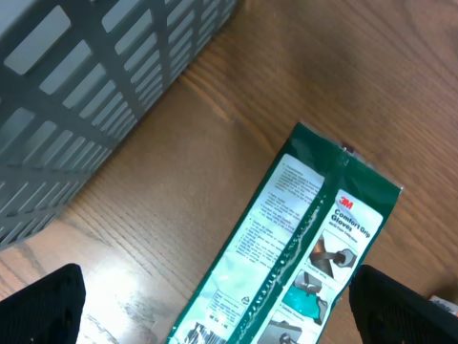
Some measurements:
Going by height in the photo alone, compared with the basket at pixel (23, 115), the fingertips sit lower.
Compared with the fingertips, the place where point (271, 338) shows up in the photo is lower.
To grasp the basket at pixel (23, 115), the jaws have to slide left.
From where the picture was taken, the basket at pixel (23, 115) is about 12.4 cm away.
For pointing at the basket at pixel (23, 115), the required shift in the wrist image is up.
